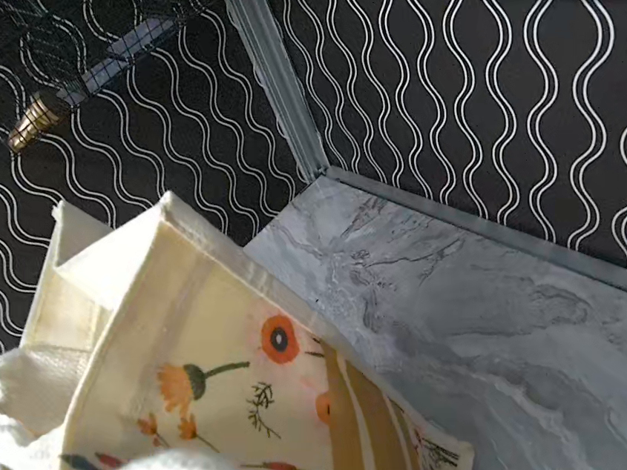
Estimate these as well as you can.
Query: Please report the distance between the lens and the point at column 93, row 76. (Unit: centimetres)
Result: 47.7 centimeters.
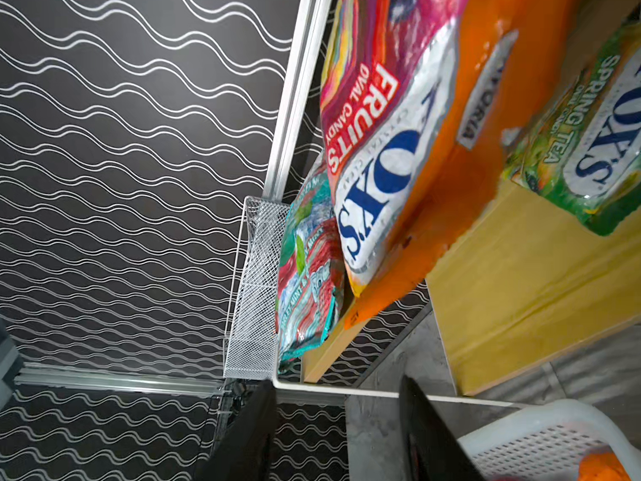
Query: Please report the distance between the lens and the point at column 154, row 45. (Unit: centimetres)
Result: 33.5 centimeters.
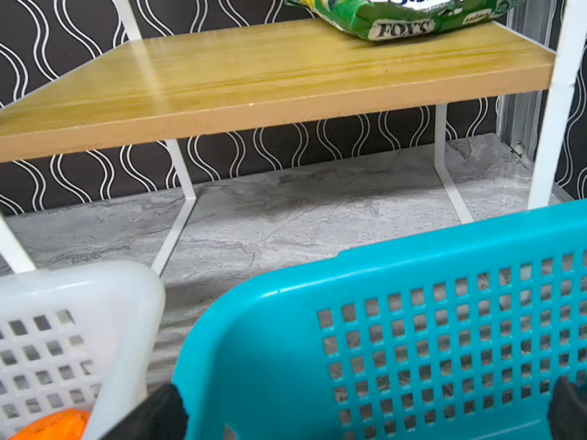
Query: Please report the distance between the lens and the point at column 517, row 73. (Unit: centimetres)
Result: 14.9 centimeters.
